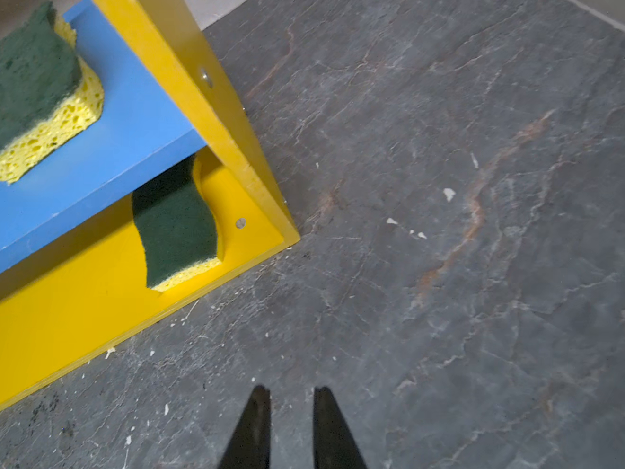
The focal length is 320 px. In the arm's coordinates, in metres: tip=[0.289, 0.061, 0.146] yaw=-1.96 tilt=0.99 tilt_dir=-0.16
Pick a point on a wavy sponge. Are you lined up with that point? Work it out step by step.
Wavy sponge: at (31, 86)
Spot straight below the gripper: (355, 398)
Gap right in the picture ≈ -0.135 m
Gap up in the picture ≈ 0.139 m
Picture right, in the arm's axes = (cos(yaw), sin(yaw)) = (cos(-1.96), sin(-1.96)) = (-0.379, -0.925)
Picture up, in the arm's axes = (-sin(yaw), cos(yaw)) = (0.925, -0.379)
Move = gap right × picture right + gap up × picture up = -0.135 × (-0.379, -0.925) + 0.139 × (0.925, -0.379) = (0.180, 0.072) m
Target = tip + move = (0.289, 0.061) + (0.180, 0.072) = (0.469, 0.133) m
Length of the move = √(0.180² + 0.072²) = 0.194 m
Lined up (within 0.02 m)? 0.194 ≥ 0.02, so no
